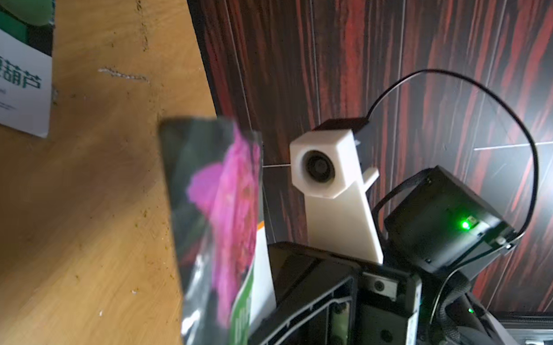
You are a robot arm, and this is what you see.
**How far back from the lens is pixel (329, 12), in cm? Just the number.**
42.0

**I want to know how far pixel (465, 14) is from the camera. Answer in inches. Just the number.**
16.0

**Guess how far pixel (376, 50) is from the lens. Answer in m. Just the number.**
0.436

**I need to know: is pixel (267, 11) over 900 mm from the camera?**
no

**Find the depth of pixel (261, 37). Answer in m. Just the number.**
0.444

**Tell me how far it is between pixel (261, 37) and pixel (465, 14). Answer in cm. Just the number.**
25.7

